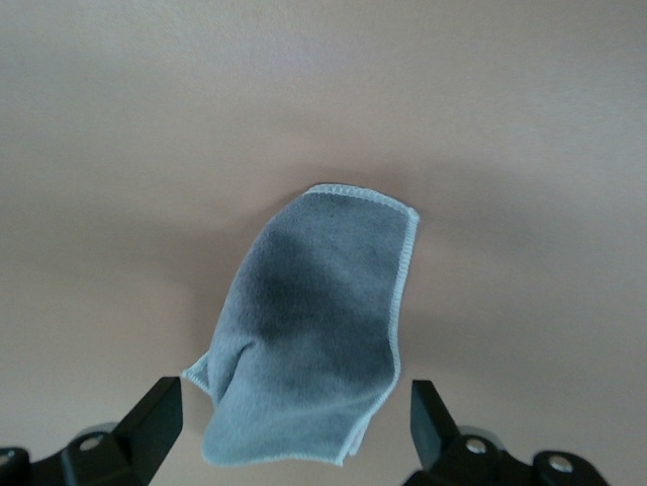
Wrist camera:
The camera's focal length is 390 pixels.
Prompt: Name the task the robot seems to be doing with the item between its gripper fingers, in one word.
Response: Grasping

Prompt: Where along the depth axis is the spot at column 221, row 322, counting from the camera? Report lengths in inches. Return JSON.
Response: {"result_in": 9.3}

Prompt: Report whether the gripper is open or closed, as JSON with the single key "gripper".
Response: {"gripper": "open"}

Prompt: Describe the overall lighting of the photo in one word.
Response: Dim

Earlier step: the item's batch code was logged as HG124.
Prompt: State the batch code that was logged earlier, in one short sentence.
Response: The logged batch code was HG124.

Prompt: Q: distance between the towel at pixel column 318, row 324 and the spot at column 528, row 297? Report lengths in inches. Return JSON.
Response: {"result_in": 5.5}

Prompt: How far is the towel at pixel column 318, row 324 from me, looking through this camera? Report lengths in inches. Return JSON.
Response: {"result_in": 9.8}

